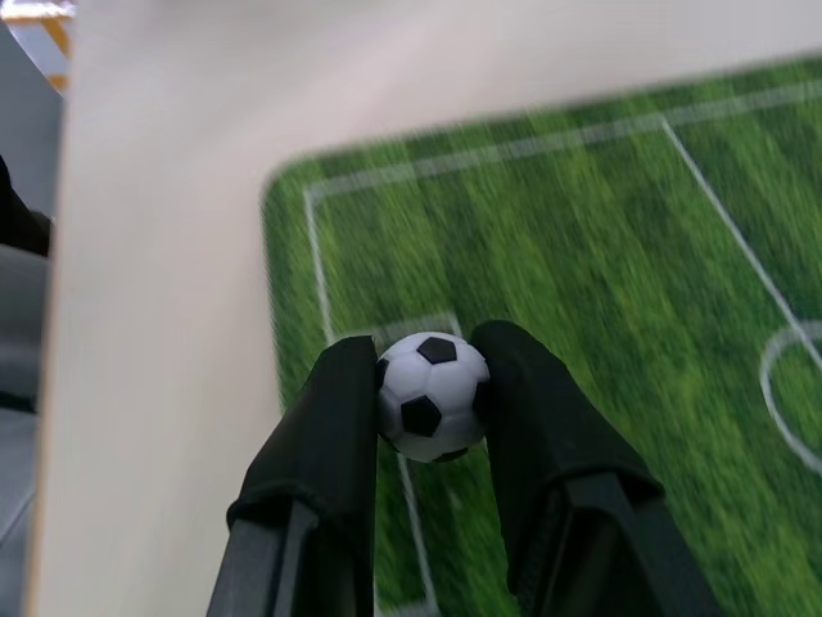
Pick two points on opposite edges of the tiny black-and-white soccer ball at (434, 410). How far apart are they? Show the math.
Real size ≈ 2.2 cm
Opposite edges: (434, 332), (434, 460)
Size in pixels = 460 - 332 = 128 px
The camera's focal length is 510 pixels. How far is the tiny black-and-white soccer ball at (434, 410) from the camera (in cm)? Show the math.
Distance = focal length * real size / size in pixels = 510 * 2.2 / 128 = 8.8 cm
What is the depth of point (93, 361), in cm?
12.8
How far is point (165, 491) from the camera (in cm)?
11.4
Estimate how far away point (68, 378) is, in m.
0.125
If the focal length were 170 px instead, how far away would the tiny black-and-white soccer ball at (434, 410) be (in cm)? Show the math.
Distance = focal length * real size / size in pixels = 170 * 2.2 / 128 = 2.9 cm
